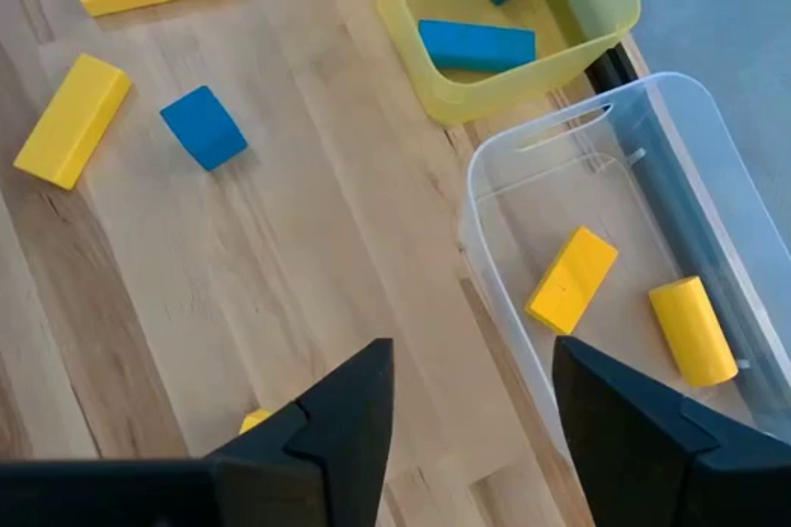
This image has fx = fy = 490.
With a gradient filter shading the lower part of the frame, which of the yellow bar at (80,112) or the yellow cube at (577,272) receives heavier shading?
the yellow cube
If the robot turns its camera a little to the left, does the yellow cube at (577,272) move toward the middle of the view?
no
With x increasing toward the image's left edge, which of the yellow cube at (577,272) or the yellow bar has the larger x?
the yellow bar
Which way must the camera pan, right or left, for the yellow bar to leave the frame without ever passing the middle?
right
